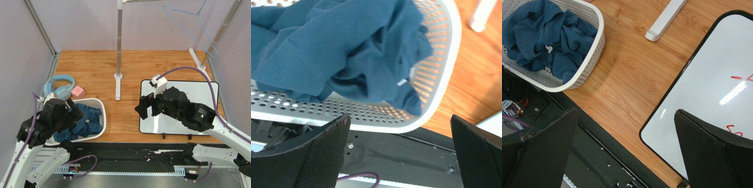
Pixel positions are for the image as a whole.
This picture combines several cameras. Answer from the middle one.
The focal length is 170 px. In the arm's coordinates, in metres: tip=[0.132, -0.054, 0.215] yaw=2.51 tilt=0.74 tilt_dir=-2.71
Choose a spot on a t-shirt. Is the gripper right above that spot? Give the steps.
T-shirt: pixel (333, 51)
Going straight down, the gripper lands at: (373, 93)
Gap right in the picture ≈ -0.046 m
Gap up in the picture ≈ 0.056 m
Picture right, in the arm's axes = (cos(yaw), sin(yaw)) = (cos(2.51), sin(2.51)) = (-0.807, 0.590)
Picture up, in the arm's axes = (-sin(yaw), cos(yaw)) = (-0.590, -0.807)
Move = gap right * picture right + gap up * picture up = -0.046 * (-0.807, 0.590) + 0.056 * (-0.590, -0.807) = (0.004, -0.072) m
Target = tip + move = (0.132, -0.054) + (0.004, -0.072) = (0.136, -0.126) m
Distance to move = sqrt(0.004^2 + (-0.072)^2) = 0.072 m
Lined up (within 0.02 m)? 0.072 >= 0.02, so no
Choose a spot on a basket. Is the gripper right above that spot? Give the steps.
Basket: pixel (446, 78)
Going straight down, the gripper lands at: (373, 93)
Gap right in the picture ≈ 0.138 m
Gap up in the picture ≈ 0.011 m
Picture right, in the arm's axes = (cos(yaw), sin(yaw)) = (cos(2.51), sin(2.51)) = (-0.807, 0.590)
Picture up, in the arm's axes = (-sin(yaw), cos(yaw)) = (-0.590, -0.807)
Move = gap right * picture right + gap up * picture up = 0.138 * (-0.807, 0.590) + 0.011 * (-0.590, -0.807) = (-0.118, 0.073) m
Target = tip + move = (0.132, -0.054) + (-0.118, 0.073) = (0.014, 0.019) m
Distance to move = sqrt((-0.118)^2 + 0.073^2) = 0.139 m
Lined up (within 0.02 m)? 0.139 >= 0.02, so no
